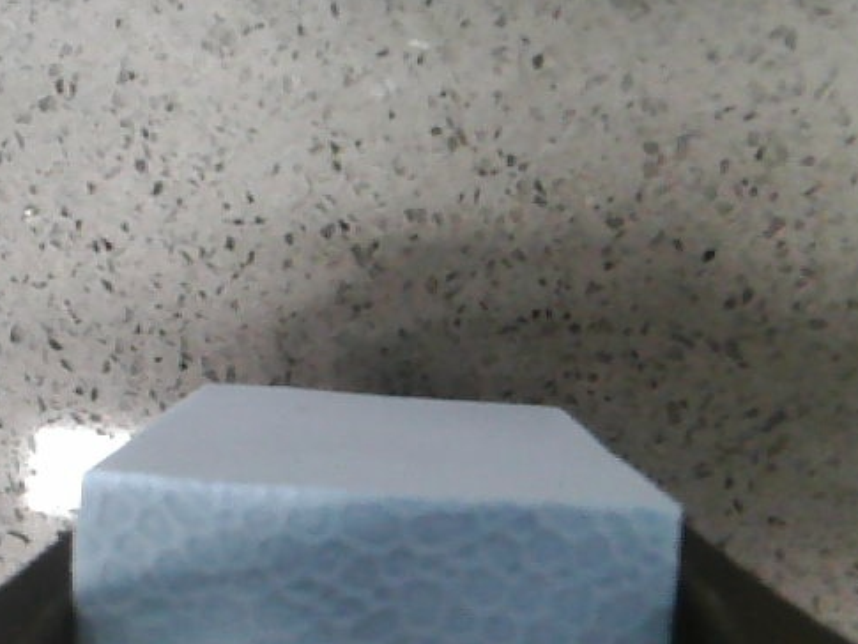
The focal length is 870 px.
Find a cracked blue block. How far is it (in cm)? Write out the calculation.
Location: (310, 568)
Edge pixels: (75, 566), (676, 566)
Apparent size = 676 - 75 = 601 px
Real size ≈ 5.9 cm
Distance from the camera = focal length × real size / apparent size = 870 × 5.9 / 601 = 8.5 cm
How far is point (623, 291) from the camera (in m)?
0.157
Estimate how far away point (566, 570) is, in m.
0.088
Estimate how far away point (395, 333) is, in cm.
16.0
